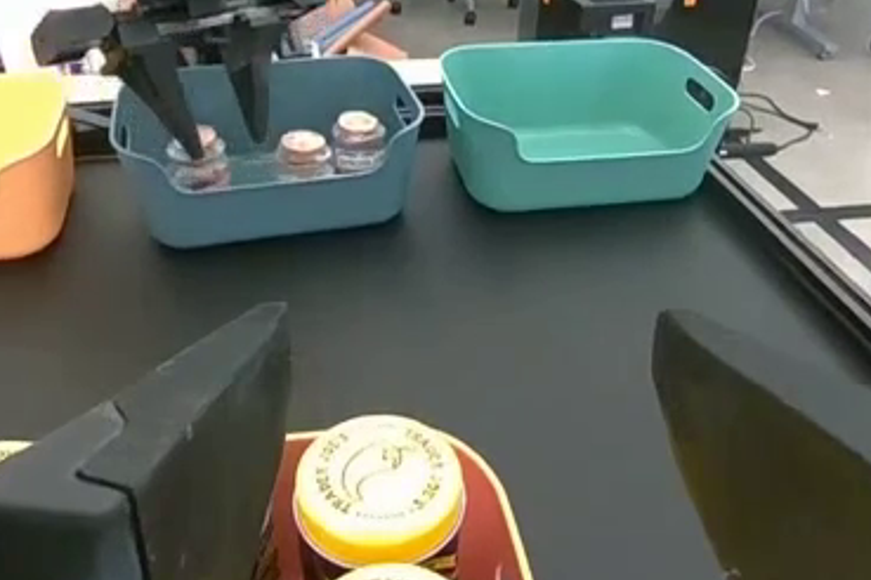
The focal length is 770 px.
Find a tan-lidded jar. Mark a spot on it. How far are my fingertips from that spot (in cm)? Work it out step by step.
Where the fingertips would meet: pixel (478, 338), depth: about 10.9 cm
Tan-lidded jar: pixel (378, 498), depth: about 21.3 cm
Forward = object depth - fingertip depth = 21.3 - 10.9 = 10.4 cm
Right of the fingertips: about -1.8 cm
Down from the fingertips: about 6.3 cm
Straight-line distance = sqrt(forward^2 + right^2 + down^2) = sqrt(10.4^2 + (-1.8)^2 + 6.3^2) = 12.3 cm
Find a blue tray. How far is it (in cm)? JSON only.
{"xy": [319, 86], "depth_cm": 59.0}
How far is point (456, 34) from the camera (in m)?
3.389
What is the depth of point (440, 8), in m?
3.692
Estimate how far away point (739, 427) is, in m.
0.083
